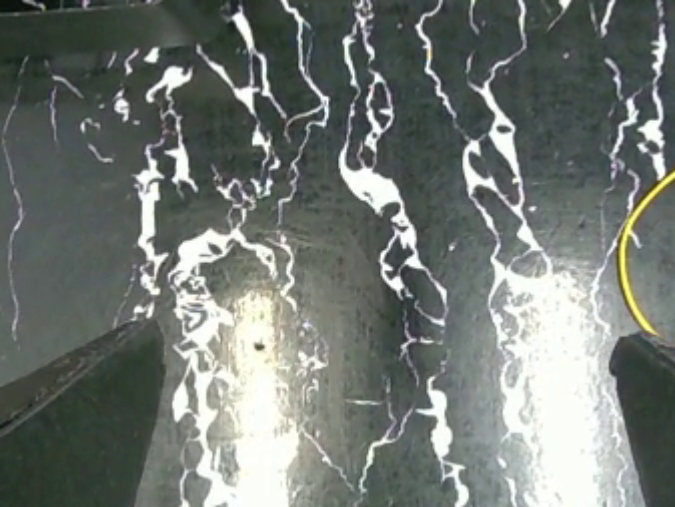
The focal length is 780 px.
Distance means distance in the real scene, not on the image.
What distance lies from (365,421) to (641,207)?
154mm

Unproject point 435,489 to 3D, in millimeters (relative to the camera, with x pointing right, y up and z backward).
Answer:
(43, -103, -339)

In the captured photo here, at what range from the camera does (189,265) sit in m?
0.354

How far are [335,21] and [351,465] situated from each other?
198 millimetres

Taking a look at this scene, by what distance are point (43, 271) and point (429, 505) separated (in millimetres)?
201

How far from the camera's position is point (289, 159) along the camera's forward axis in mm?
352

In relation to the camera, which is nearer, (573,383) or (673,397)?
(673,397)

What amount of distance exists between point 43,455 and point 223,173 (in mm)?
262

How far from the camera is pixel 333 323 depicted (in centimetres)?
34.7

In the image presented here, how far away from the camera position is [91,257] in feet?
1.177

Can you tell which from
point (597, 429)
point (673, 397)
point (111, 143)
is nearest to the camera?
point (673, 397)

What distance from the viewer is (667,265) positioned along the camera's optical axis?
334mm

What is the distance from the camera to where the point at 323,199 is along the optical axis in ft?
1.148

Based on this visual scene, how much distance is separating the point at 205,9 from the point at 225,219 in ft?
0.296

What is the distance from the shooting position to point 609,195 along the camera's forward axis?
337 millimetres

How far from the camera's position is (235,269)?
35.2 cm

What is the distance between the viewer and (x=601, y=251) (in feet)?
1.105

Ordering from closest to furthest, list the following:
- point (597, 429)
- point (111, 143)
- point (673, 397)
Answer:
point (673, 397) < point (597, 429) < point (111, 143)

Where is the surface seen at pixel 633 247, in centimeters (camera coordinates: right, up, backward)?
(13.1, 0.3, -33.5)

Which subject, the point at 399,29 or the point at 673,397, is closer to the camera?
the point at 673,397

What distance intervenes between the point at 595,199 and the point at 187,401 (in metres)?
0.202

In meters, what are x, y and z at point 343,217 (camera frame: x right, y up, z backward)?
(0.003, 0.016, -0.349)
